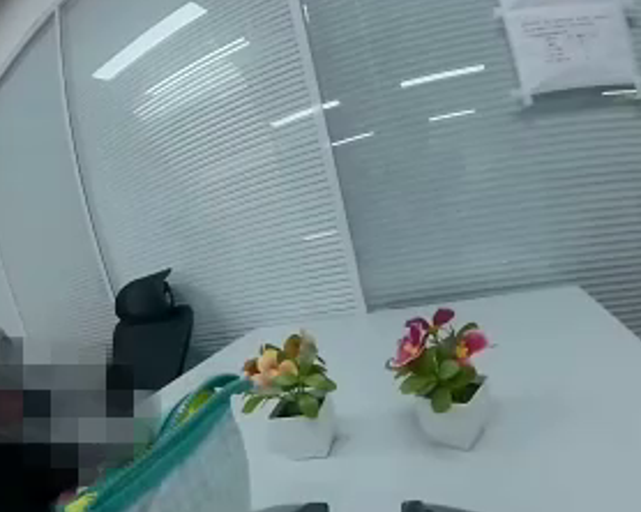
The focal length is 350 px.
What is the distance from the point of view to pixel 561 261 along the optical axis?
2.626ft

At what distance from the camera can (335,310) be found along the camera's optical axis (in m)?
1.048

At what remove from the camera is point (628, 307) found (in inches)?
28.97

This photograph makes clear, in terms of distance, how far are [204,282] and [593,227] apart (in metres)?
1.218

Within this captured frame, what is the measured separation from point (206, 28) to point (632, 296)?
4.953ft

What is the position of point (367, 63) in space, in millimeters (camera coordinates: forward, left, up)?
(931, -117, 531)

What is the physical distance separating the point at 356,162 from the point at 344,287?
14.01 inches

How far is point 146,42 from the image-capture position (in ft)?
3.886

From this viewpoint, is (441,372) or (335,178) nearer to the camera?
(441,372)

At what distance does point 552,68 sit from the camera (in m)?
0.742

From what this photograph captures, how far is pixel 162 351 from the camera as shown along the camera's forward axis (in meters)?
1.080

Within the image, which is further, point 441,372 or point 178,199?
point 178,199

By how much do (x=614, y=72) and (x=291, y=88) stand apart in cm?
85.6

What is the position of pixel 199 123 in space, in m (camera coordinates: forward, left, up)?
(1.140, 0.395, 0.439)

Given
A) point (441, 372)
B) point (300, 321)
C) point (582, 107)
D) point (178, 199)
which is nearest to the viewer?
point (441, 372)

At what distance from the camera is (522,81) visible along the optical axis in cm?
77.9

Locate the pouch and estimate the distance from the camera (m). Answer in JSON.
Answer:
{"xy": [169, 469], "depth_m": 0.158}

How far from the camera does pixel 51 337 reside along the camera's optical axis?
1749 millimetres
